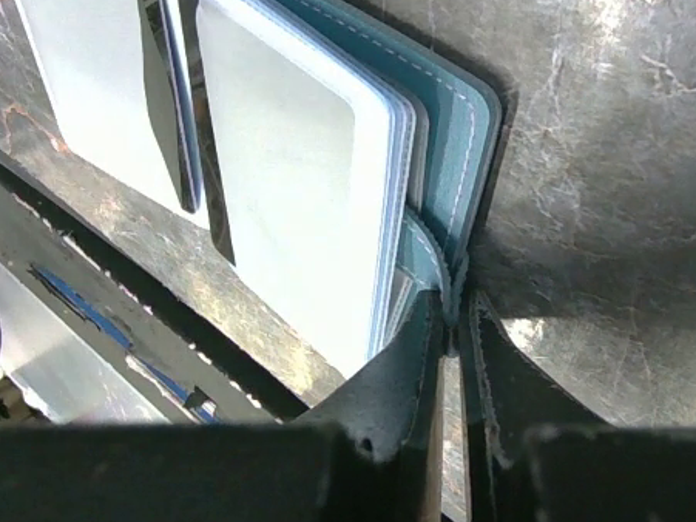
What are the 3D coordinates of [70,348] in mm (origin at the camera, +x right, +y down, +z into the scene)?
(-194, 61, 518)

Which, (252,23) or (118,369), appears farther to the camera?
(118,369)

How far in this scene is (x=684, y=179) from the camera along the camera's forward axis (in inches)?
3.72

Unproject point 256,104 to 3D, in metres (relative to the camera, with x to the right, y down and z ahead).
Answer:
(-0.019, -0.034, 0.146)

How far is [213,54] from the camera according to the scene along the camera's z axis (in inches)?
5.90

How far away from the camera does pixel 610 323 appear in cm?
12.3

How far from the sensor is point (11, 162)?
374 millimetres

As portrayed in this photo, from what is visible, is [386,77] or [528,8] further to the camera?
[386,77]

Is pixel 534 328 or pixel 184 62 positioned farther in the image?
pixel 184 62

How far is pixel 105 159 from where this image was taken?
0.23 meters

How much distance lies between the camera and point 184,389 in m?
0.37

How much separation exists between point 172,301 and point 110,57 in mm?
163

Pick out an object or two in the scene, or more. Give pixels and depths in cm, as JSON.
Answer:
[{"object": "open card holder", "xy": [289, 149], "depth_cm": 14.6}]

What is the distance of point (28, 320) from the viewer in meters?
0.57

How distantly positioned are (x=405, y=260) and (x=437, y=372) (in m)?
0.05

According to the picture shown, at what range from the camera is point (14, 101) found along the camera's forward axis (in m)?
0.30

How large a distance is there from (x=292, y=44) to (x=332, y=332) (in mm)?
77

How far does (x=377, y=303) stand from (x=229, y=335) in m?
0.14
